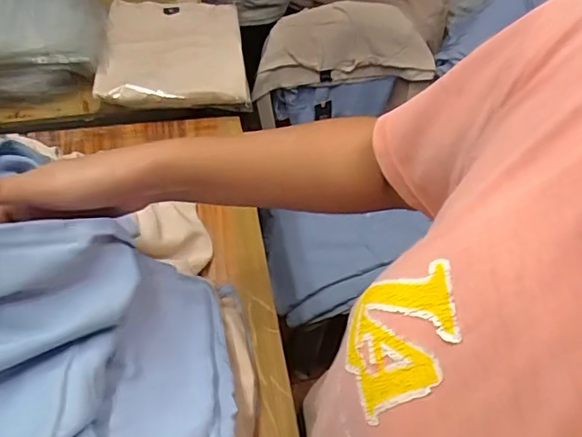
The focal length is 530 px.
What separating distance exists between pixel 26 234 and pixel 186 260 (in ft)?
0.885

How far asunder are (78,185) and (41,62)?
0.444m

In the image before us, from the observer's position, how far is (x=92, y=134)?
0.731m

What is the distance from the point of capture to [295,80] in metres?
1.163

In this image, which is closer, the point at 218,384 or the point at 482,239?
the point at 482,239

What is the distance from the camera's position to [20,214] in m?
0.356

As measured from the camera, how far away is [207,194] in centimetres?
40.6

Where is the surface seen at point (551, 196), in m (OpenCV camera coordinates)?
(0.101, -0.008, 0.199)

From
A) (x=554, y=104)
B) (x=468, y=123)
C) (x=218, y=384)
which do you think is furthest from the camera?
(x=218, y=384)

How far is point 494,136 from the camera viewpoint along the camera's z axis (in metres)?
0.246

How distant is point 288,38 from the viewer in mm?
1106

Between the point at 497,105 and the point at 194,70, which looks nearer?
the point at 497,105

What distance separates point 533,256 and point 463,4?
6.728ft

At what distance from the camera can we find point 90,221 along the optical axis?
36.5 centimetres

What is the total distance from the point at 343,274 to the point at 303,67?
1.508ft

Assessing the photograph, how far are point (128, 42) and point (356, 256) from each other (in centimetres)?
60.8

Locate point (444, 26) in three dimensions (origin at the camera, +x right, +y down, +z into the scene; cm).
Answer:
(52.2, -65.1, 174.8)

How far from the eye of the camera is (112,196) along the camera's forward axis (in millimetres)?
369

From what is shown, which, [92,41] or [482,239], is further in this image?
[92,41]

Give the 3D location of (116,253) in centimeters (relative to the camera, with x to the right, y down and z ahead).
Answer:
(-12.4, 2.5, 38.2)

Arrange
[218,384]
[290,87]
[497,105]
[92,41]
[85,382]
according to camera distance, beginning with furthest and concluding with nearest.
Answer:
1. [290,87]
2. [92,41]
3. [218,384]
4. [85,382]
5. [497,105]

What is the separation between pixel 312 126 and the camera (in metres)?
0.425

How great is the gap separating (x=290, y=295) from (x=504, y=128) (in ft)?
2.966
